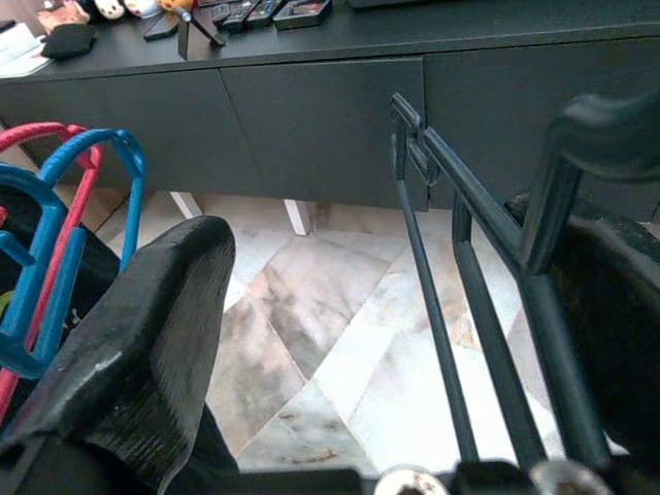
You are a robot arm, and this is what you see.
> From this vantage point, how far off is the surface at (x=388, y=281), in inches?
Maybe 41 in.
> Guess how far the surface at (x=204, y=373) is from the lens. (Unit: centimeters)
Around 8 cm.
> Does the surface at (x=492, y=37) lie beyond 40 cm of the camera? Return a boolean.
true
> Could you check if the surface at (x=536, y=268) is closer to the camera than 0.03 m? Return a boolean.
false
